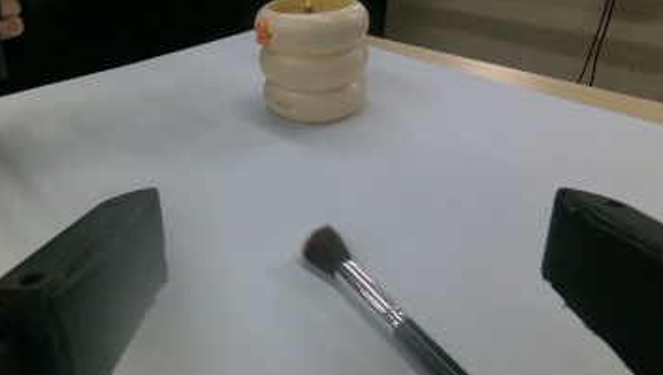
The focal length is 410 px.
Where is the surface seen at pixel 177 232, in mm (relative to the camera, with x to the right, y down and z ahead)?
(-102, 30, 268)

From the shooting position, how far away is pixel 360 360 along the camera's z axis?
0.631ft

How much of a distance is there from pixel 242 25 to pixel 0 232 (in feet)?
2.77

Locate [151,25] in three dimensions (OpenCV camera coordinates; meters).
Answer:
(-0.379, -0.341, 0.836)

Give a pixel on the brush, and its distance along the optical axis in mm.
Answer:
(390,313), 199 mm

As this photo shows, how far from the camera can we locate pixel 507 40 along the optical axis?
1.44 metres

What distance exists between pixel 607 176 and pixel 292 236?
0.23 m

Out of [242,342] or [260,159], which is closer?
[242,342]

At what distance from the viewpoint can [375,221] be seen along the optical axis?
271 mm

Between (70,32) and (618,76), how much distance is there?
4.907ft

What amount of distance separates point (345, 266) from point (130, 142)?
25.8 cm

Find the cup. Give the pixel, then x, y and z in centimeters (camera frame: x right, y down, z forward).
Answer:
(313,57), at (-1.5, -11.0, 34.4)

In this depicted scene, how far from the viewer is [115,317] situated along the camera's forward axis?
70mm

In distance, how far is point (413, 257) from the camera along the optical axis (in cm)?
24.4

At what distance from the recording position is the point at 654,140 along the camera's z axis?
0.34 m

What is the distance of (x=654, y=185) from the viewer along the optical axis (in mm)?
290

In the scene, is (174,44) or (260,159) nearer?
(260,159)

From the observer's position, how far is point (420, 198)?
0.29 meters

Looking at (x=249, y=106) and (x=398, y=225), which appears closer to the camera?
(x=398, y=225)
